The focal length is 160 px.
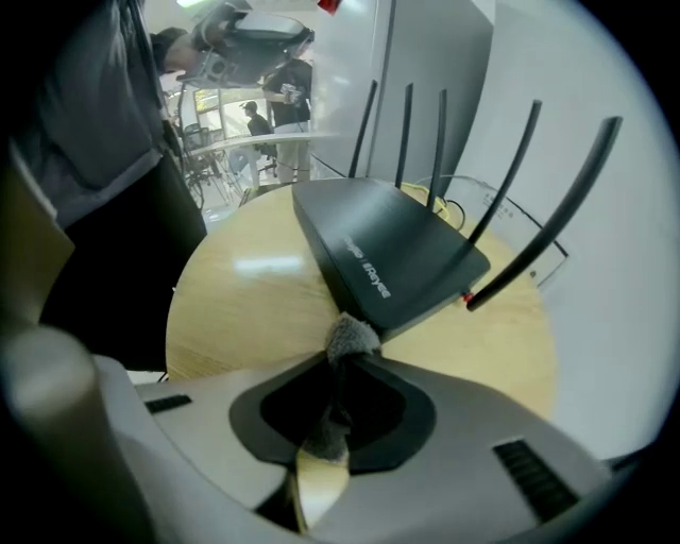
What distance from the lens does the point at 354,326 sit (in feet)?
0.335

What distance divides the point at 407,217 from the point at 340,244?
0.101 metres

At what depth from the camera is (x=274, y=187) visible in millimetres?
915

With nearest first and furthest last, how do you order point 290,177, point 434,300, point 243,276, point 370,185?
point 434,300, point 243,276, point 370,185, point 290,177

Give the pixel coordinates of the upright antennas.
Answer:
(567,208)

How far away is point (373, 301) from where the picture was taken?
104 millimetres

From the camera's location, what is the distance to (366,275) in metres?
0.118

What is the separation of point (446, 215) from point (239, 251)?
372mm

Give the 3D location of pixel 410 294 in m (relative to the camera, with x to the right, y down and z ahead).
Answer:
(0.051, 0.017, 0.109)

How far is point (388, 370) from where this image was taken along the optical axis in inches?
2.84

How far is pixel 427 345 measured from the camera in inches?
5.02

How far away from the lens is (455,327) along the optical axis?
0.139m

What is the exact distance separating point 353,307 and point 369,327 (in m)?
0.018

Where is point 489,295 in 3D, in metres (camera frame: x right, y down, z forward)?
(0.133, 0.022, 0.112)

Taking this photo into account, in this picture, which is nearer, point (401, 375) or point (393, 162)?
point (401, 375)

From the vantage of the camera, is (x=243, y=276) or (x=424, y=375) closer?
(x=424, y=375)

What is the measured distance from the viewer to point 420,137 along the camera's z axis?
41.4 cm

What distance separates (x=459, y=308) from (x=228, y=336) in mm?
234

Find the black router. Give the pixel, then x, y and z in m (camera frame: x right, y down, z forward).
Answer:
[388,255], at (0.041, -0.013, 0.134)
